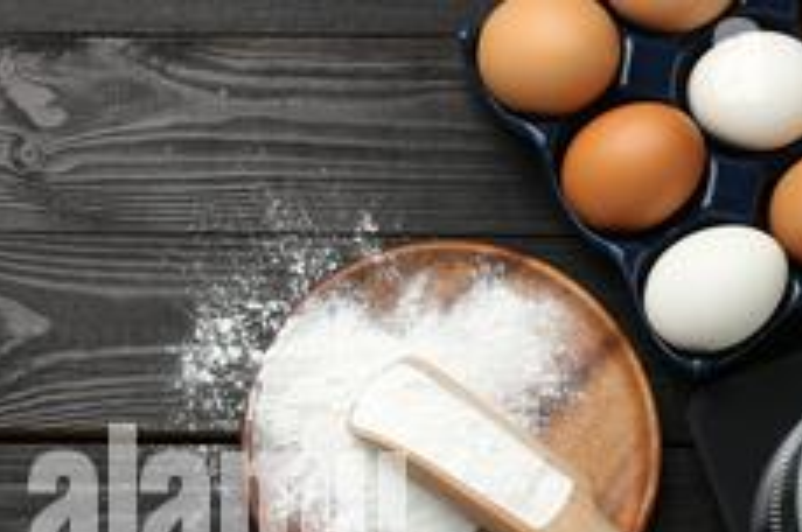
Quick one: depth of the white egg near <716, 288>? (Unit: cm) Answer: approx. 92.8 centimetres
Work out how far the wooden scoop near <513, 484> is from the camera's viewpoint. (Unit: cm) Answer: approx. 93.9 centimetres
Quick one: depth of the brown egg near <632, 166>? (Unit: cm) Answer: approx. 93.1 centimetres
Given 50 centimetres, is the round wooden plate near <572, 432> nearer the camera than that? Reply YES or NO. Answer: NO
what is distance of the point at <471, 519> to the camera
(Unit: cm) Answer: approx. 96.3 centimetres
I'd like to know the distance between the round wooden plate near <572, 432> and the brown egg near <632, 166>. (Unit: cm) Answer: approx. 10.3 centimetres
